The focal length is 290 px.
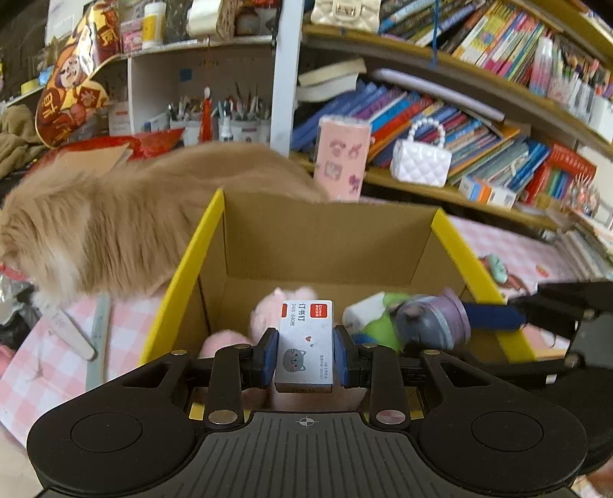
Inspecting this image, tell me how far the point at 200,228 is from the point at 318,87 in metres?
0.439

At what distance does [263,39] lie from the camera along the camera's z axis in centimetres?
45.7

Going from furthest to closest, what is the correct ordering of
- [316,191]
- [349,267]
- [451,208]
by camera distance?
[451,208], [316,191], [349,267]

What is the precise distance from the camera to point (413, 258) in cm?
32.9

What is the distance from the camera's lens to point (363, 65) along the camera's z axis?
478 millimetres

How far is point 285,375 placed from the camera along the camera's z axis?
0.124 m

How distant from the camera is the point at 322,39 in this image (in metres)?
0.461

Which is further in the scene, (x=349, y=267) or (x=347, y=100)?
(x=347, y=100)

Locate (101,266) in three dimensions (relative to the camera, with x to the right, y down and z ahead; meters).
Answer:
(-0.256, 0.003, 0.287)

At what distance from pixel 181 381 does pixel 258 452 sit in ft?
0.128

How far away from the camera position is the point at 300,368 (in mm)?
126

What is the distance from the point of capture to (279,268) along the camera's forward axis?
336mm

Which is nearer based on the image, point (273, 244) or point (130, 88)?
point (273, 244)

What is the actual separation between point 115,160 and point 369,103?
0.545 meters

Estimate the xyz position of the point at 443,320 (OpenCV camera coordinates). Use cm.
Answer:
(8.0, 3.4, 15.4)

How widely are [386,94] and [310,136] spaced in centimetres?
19.4

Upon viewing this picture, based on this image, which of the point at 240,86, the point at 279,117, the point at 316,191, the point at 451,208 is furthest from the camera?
the point at 240,86

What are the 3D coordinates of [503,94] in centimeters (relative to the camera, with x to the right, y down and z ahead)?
(46.3, -40.1, 47.2)

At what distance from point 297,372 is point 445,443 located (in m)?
0.086

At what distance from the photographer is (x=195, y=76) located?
701mm

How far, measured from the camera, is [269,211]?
288 millimetres

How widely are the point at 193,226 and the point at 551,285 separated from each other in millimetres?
365
